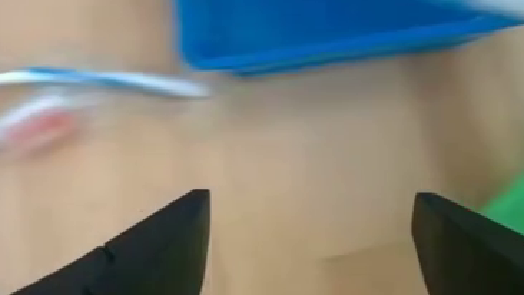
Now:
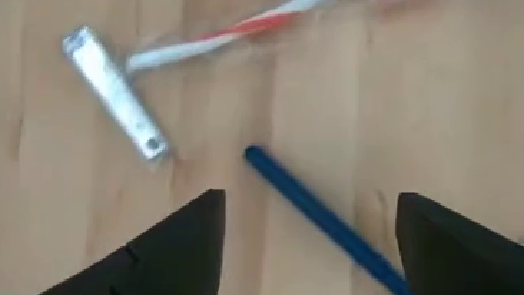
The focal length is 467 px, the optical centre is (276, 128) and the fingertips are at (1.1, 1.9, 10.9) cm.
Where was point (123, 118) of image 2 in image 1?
out of view
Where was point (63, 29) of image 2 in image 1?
out of view
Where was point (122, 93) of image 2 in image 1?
out of view
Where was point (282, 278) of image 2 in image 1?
out of view
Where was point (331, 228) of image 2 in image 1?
out of view
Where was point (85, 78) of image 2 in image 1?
out of view
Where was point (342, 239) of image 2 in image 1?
out of view
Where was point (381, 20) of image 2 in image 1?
[33, 164]
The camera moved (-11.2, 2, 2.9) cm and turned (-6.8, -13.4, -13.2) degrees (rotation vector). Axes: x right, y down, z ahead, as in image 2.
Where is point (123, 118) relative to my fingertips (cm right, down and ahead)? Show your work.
In image 1: out of view, so can't triangulate
Depth ≈ 23.6 cm
Right of the camera = (x − centre x) × depth / focal length = (123 − 276) × 23.6 / 467 = -7.7 cm
Down from the camera = (y − centre y) × depth / focal length = (118 − 128) × 23.6 / 467 = -0.5 cm
Offset = (right, down, depth) − fingertips = (-7.7, -0.5, 23.6) − (1.1, 1.9, 10.9) = (-8.8, -2.4, 12.7) cm
Between the fingers? no
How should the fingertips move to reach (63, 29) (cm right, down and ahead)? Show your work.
In image 1: out of view, so can't triangulate
Depth ≈ 25.7 cm
Right of the camera = (x − centre x) × depth / focal length = (63 − 276) × 25.7 / 467 = -11.7 cm
Down from the camera = (y − centre y) × depth / focal length = (29 − 128) × 25.7 / 467 = -5.4 cm
Offset = (right, down, depth) − fingertips = (-11.7, -5.4, 25.7) − (1.1, 1.9, 10.9) = (-12.8, -7.3, 14.8) cm
Between the fingers? no
